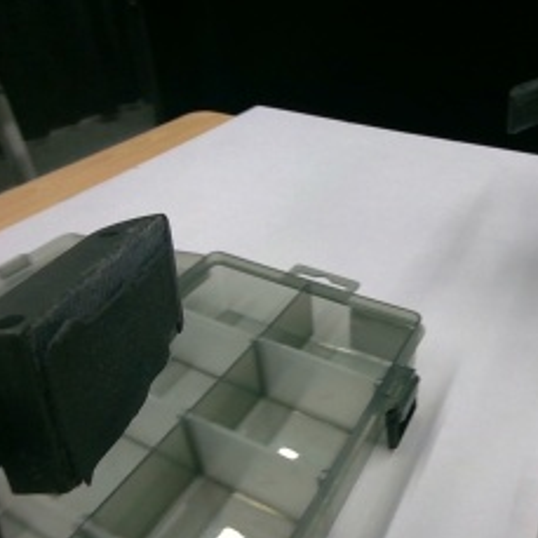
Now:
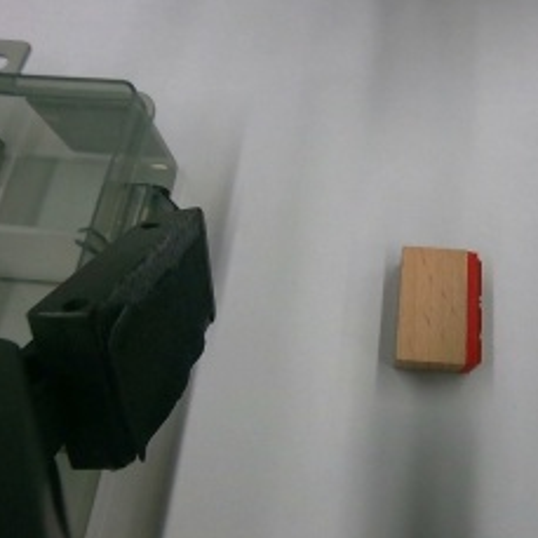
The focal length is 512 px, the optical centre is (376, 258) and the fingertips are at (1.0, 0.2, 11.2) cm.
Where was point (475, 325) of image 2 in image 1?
out of view
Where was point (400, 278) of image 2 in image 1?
out of view
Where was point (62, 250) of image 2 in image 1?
[352, 391]
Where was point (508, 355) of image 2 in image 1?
out of view
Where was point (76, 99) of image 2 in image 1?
[380, 316]
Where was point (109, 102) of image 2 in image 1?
[400, 322]
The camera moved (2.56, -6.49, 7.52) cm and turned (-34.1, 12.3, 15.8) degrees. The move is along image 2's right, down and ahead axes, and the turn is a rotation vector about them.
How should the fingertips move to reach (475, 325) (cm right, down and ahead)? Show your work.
Match in image 1: out of view, so can't triangulate
Depth ≈ 15.1 cm
Right of the camera = (x − centre x) × depth ÷ focal length = (475 − 376) × 15.1 ÷ 512 = 2.9 cm
Down from the camera = (y − centre y) × depth ÷ focal length = (325 − 258) × 15.1 ÷ 512 = 2.0 cm
From the fingertips = (right, down, depth) − fingertips = (2.9, 2.0, 15.1) − (1.0, 0.2, 11.2) = (1.9, 1.8, 3.9) cm
Is that point where the fingertips would close? no
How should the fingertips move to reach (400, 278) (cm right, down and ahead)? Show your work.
Match in image 1: out of view, so can't triangulate
Depth ≈ 15.8 cm
Right of the camera = (x − centre x) × depth ÷ focal length = (400 − 376) × 15.8 ÷ 512 = 0.7 cm
Down from the camera = (y − centre y) × depth ÷ focal length = (278 − 258) × 15.8 ÷ 512 = 0.6 cm
From the fingertips = (right, down, depth) − fingertips = (0.7, 0.6, 15.8) − (1.0, 0.2, 11.2) = (-0.3, 0.4, 4.6) cm
Is that point where the fingertips would close? no
